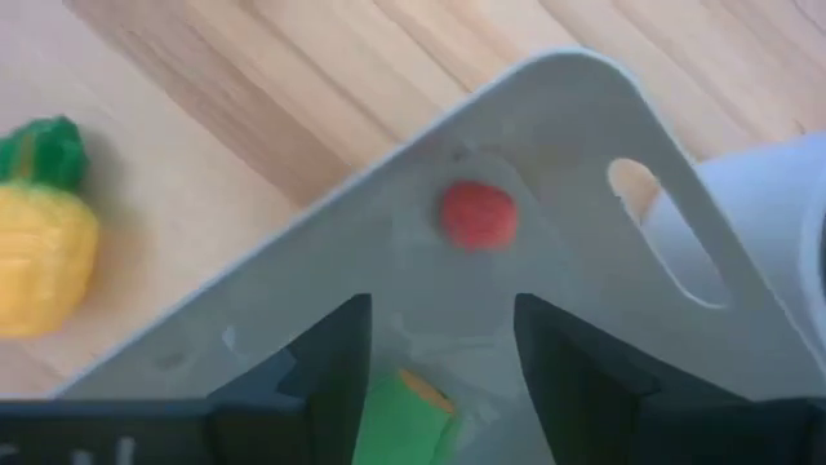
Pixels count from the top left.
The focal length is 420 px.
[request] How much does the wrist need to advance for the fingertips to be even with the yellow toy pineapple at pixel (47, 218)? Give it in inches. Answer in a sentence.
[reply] For the fingertips to be even with the yellow toy pineapple at pixel (47, 218), the arm must advance 1.3 inches.
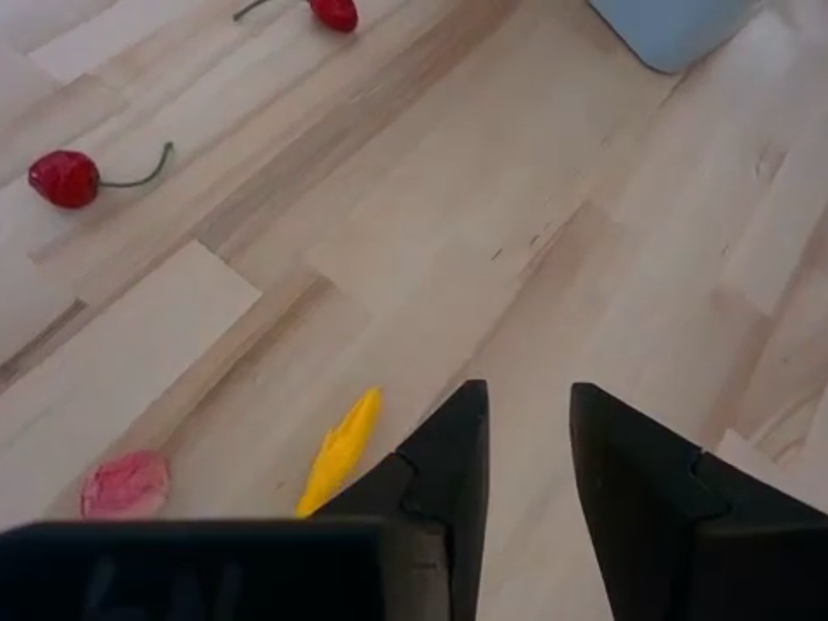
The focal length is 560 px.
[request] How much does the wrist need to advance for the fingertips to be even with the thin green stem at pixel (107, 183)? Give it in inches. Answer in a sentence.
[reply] For the fingertips to be even with the thin green stem at pixel (107, 183), the arm must advance 6.5 inches.
